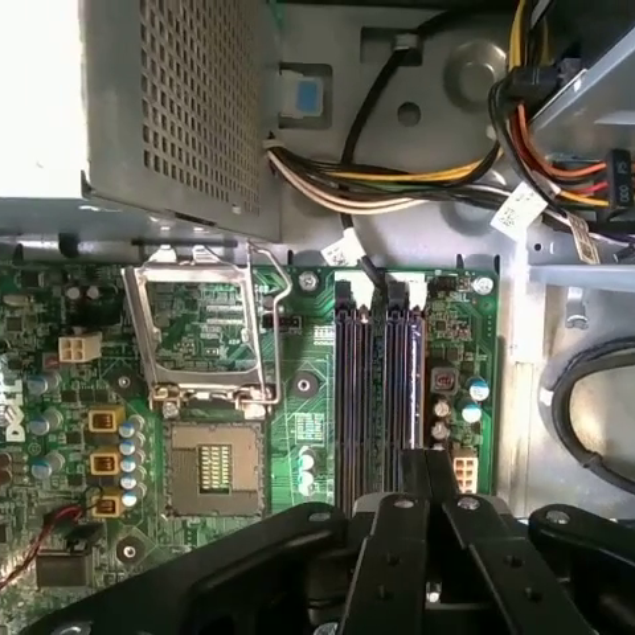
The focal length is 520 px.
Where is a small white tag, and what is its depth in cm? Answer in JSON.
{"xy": [524, 205], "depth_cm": 18.9}
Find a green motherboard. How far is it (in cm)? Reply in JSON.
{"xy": [65, 429], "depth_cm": 21.8}
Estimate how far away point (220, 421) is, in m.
0.219
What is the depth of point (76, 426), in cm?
21.8
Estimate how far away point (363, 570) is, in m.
0.086
